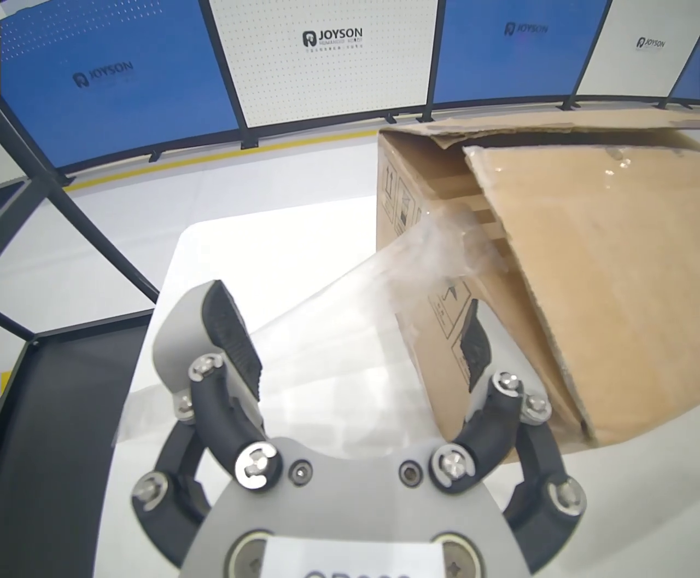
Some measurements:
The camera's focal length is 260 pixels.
shallower of point (87, 113) and point (467, 97): Point (87, 113).
distance camera to point (611, 233): 0.3 feet.
foreground pick, point (71, 193) vs point (184, 355): Point (184, 355).
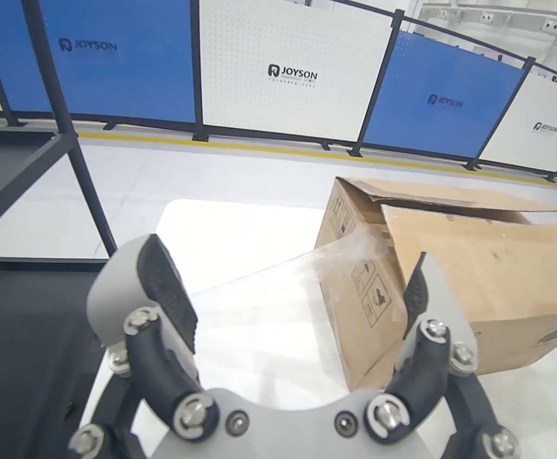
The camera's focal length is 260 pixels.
shallower of point (537, 369) and point (465, 134): Point (537, 369).
distance camera to point (399, 195): 0.9 feet.
foreground pick, point (167, 344) vs point (37, 365): Point (167, 344).
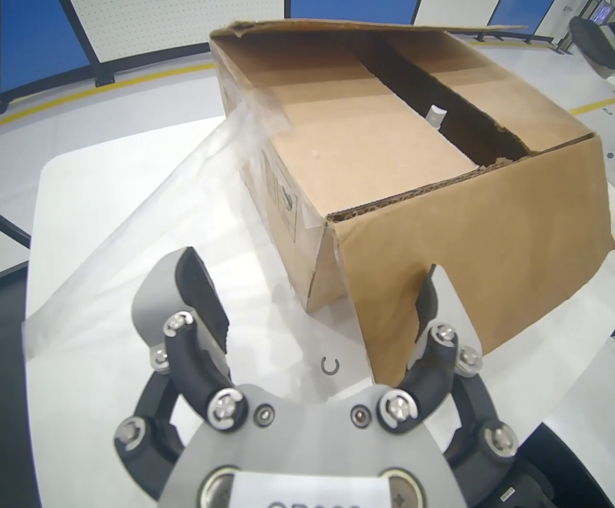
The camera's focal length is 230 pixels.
shallower of point (485, 64) and point (91, 387): Point (91, 387).
distance camera to point (355, 6): 6.5 feet.
foreground pick, point (153, 405) vs point (145, 39): Point (153, 405).
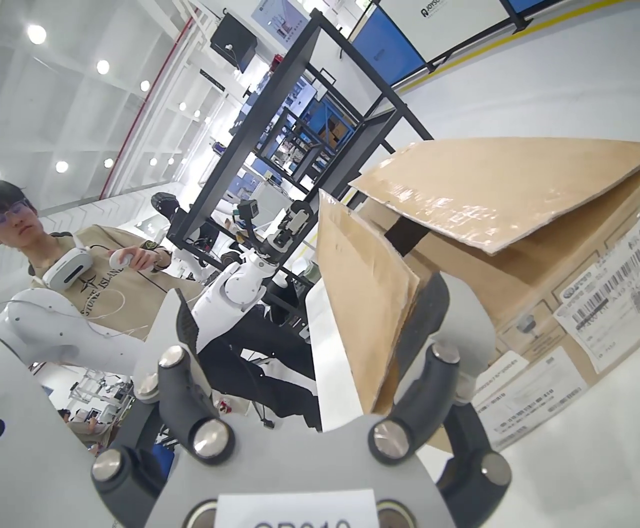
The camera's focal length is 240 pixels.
shallower of point (422, 365) and point (59, 258): Point (422, 365).
distance camera to point (51, 195): 11.6 feet.
foreground pick, point (191, 378) vs point (170, 130): Point (191, 378).
